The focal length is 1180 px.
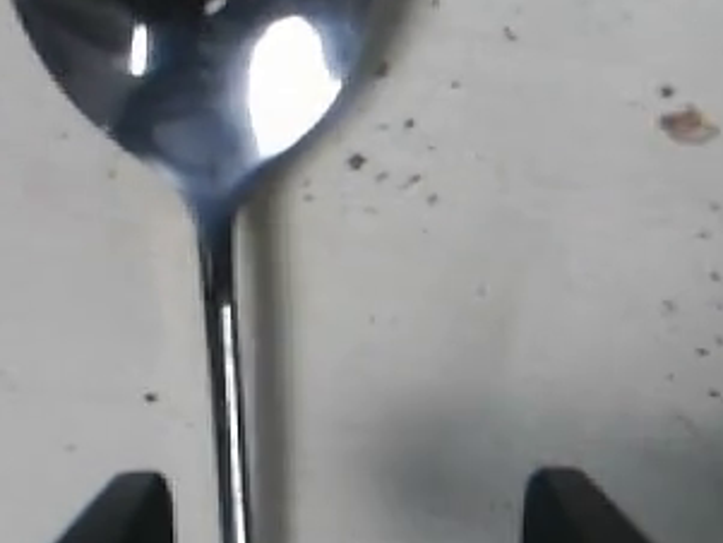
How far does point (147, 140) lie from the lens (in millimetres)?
129

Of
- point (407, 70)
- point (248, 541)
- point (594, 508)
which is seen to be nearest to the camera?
point (594, 508)

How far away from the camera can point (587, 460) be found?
6.03 inches

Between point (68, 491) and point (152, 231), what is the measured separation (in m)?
0.039

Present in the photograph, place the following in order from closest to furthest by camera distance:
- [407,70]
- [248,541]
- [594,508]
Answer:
[594,508], [407,70], [248,541]

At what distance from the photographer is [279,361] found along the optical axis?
0.148 metres

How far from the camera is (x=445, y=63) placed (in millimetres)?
133

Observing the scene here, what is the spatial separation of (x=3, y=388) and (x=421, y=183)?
5.9 centimetres

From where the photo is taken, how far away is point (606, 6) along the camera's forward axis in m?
0.131

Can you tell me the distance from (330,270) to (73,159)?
3.3 centimetres

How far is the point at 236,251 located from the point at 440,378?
0.030 meters

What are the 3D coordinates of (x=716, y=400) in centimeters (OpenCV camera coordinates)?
(4.4, 1.6, 15.0)

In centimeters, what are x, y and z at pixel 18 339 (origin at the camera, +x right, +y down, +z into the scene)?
(-4.3, 0.9, 14.7)

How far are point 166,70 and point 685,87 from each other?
58 mm

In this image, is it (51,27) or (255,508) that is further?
(255,508)

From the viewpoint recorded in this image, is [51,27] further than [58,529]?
No

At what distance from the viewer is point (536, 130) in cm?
13.6

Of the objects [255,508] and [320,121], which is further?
[255,508]

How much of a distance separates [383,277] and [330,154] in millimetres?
17

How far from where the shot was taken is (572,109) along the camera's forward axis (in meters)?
0.135

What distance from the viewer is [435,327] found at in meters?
0.146

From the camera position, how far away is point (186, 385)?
0.150 metres

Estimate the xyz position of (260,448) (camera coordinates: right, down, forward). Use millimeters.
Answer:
(-13, 23, 153)
